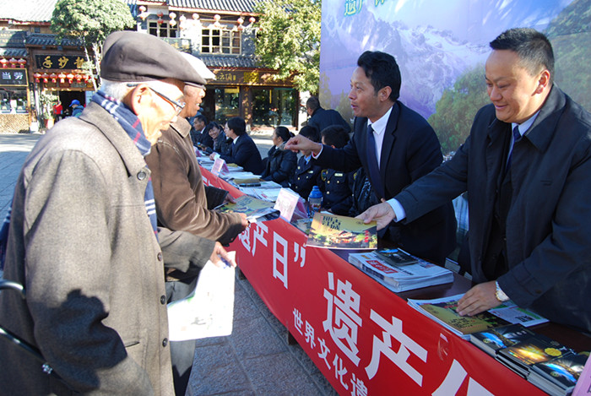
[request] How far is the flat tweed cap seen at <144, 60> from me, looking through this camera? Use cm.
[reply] 119.7 cm
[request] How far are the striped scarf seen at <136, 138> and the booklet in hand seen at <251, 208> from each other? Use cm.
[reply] 100.9 cm
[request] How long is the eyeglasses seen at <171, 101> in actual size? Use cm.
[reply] 15.0 cm
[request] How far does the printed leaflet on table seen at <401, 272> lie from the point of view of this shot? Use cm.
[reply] 168.4 cm
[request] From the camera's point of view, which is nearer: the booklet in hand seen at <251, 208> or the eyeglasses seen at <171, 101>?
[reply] the eyeglasses
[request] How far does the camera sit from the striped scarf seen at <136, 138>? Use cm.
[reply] 117.4 cm
